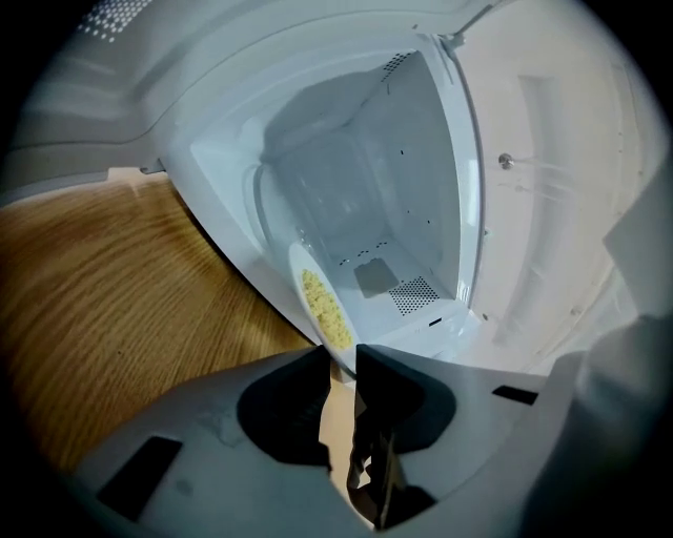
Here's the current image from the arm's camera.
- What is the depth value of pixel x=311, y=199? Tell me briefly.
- Maybe 34 cm.
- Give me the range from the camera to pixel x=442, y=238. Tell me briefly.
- About 18 cm from the camera.
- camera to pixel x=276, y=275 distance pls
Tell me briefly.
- 13 cm.
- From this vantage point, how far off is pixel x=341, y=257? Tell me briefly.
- Roughly 42 cm from the viewpoint.
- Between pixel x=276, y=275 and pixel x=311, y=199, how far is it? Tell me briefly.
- About 26 cm.
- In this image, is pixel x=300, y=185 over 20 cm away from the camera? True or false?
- True
